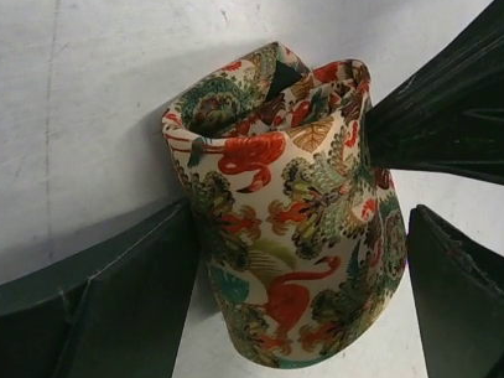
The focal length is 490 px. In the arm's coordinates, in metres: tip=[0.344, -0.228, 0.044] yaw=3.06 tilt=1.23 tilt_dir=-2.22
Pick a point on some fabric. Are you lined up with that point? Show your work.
Fabric: pixel (300, 222)
Where the gripper would land if lowered vertically: (301, 212)
Gap right in the image ≈ -0.020 m
Gap up in the image ≈ -0.001 m
Image right, in the arm's axes = (cos(yaw), sin(yaw)) = (cos(3.06), sin(3.06)) = (-0.997, 0.082)
Image up, in the arm's axes = (-sin(yaw), cos(yaw)) = (-0.082, -0.997)
Move = gap right · image right + gap up · image up = -0.020 · (-0.997, 0.082) + (-0.001) · (-0.082, -0.997) = (0.020, -0.001) m
Goal = tip + move = (0.344, -0.228) + (0.020, -0.001) = (0.364, -0.229) m
Distance to move = √(0.020² + (-0.001)²) = 0.02002 m
Lined up (within 0.02 m)? 0.02002 ≥ 0.02, so no
